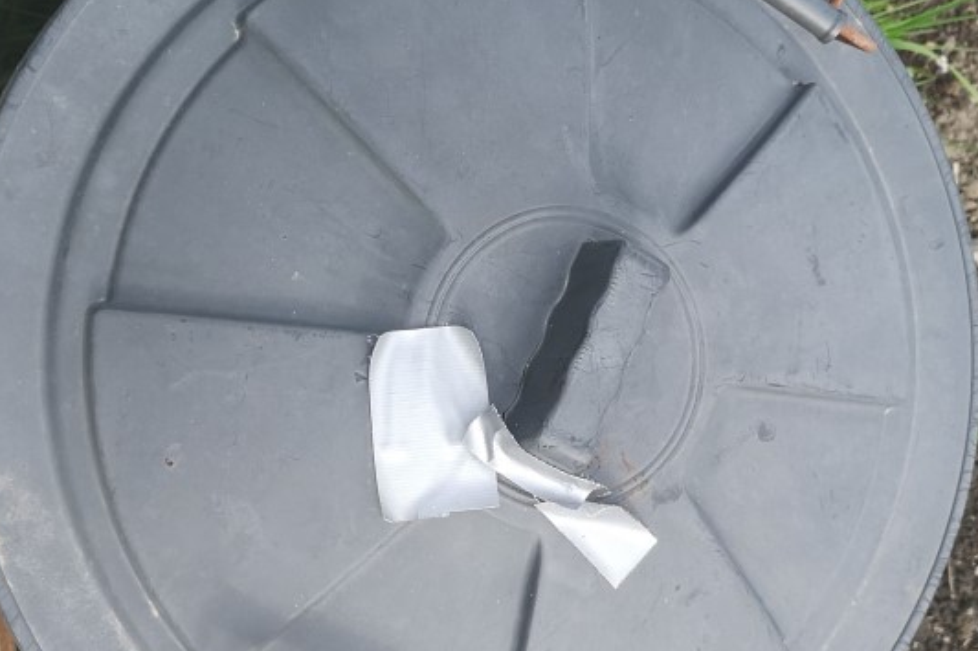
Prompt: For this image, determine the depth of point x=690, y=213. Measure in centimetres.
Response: 83.1 cm

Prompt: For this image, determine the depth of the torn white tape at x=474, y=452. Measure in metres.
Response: 0.774 m

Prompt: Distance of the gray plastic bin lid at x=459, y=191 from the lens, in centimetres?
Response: 79.5 cm

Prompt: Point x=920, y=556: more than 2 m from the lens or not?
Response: no

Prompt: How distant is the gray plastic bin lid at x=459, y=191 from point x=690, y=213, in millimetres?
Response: 111 mm

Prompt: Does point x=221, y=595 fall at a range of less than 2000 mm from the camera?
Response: yes

